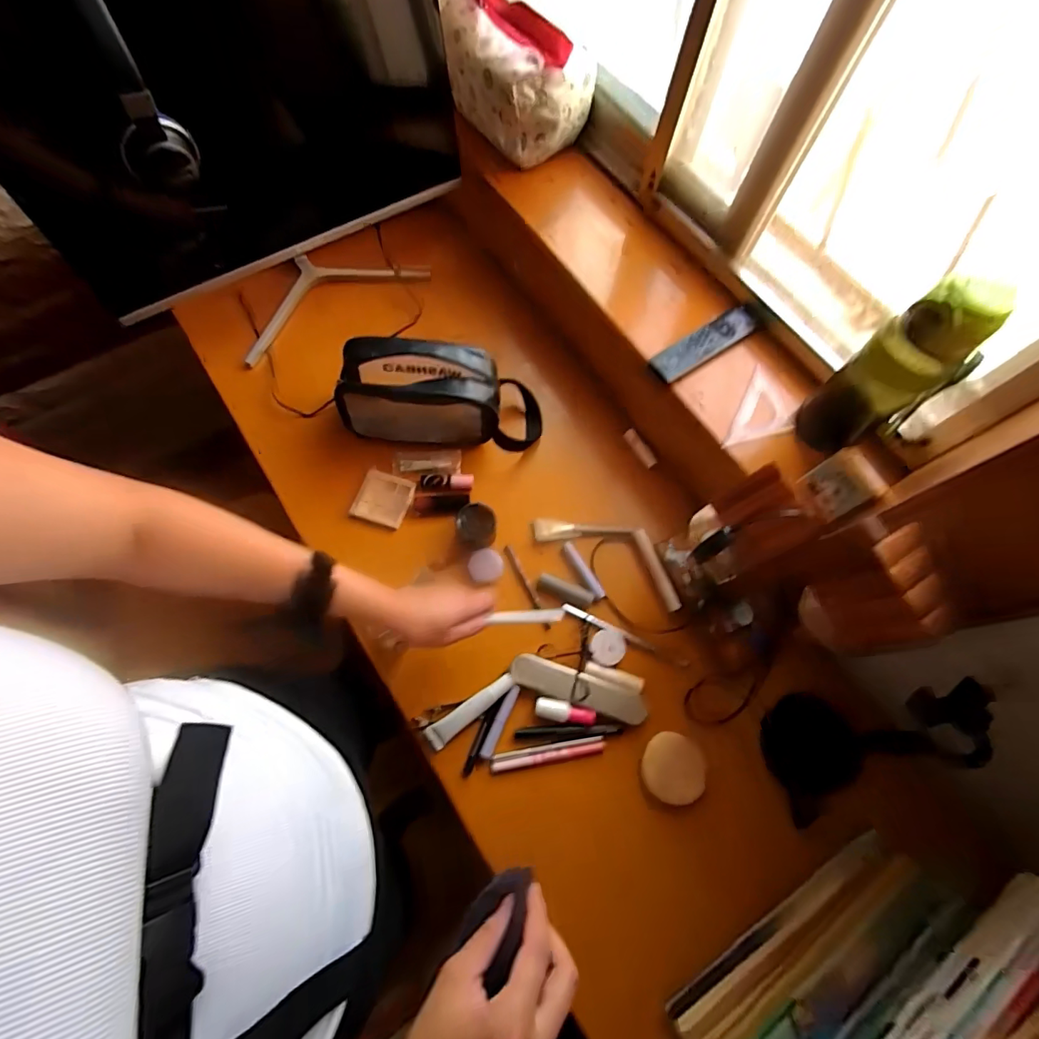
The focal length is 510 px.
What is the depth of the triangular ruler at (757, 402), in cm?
64.8
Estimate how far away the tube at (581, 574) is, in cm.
66.7
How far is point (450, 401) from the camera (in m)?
0.64
